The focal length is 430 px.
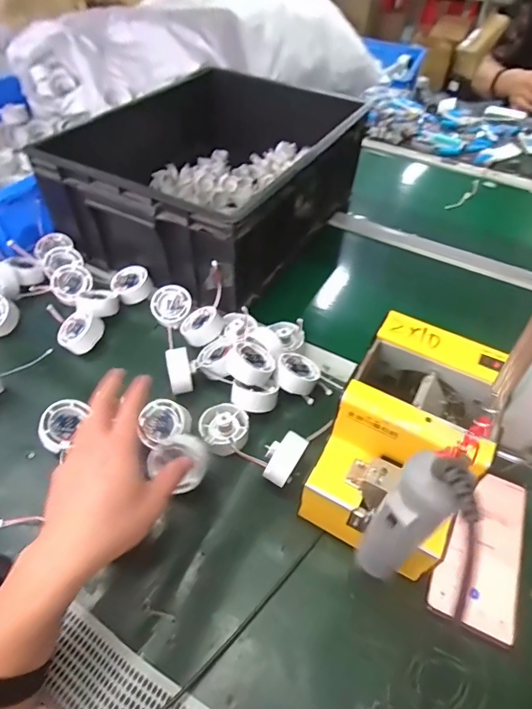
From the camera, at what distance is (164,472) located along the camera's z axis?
357 millimetres

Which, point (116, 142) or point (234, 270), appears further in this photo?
point (116, 142)

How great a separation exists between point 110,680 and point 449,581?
299mm

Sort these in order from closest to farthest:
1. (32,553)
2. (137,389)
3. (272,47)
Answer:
1. (32,553)
2. (137,389)
3. (272,47)

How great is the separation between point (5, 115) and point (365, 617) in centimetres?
107.8

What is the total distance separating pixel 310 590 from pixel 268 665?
6.8 centimetres

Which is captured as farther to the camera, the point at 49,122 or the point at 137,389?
the point at 49,122

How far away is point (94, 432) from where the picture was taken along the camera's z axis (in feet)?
1.16

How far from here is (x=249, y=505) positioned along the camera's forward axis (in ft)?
1.47

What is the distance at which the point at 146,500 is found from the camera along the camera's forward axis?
1.057 feet

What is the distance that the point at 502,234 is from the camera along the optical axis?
1010mm

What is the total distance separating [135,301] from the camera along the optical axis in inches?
25.01

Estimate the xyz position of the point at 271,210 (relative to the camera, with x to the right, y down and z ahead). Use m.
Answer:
(0.007, -0.191, 0.571)

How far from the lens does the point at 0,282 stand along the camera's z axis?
597 millimetres

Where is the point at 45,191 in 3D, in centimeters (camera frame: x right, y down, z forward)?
(-32.8, -24.2, 64.1)

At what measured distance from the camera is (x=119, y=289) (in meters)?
0.63

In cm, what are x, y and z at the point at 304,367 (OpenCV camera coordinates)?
(4.7, 1.6, 53.6)

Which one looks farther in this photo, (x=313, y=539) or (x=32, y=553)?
(x=313, y=539)

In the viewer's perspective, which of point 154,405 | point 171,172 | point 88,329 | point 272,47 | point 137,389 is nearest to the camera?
point 137,389

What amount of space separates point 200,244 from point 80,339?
19.4 cm

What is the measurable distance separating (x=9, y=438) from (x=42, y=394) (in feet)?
0.23

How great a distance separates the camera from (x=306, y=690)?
347mm

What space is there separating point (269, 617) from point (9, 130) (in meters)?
1.02
